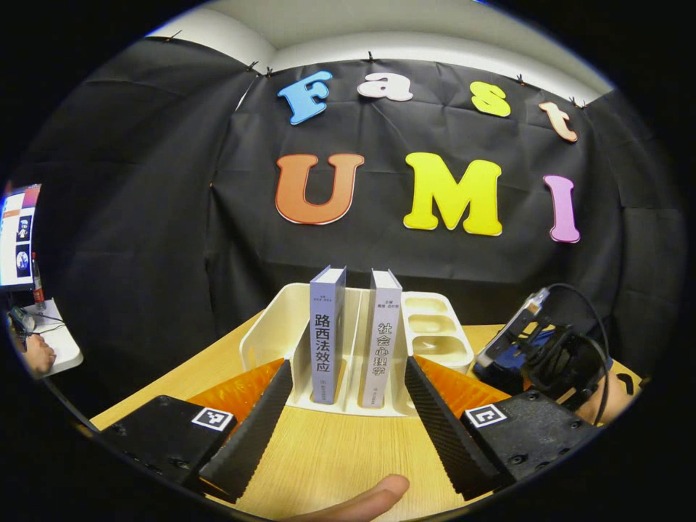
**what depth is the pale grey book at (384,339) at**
28.7 cm

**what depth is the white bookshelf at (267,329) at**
37.8 cm

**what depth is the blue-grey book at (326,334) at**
29.7 cm

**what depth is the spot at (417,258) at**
70.6 cm

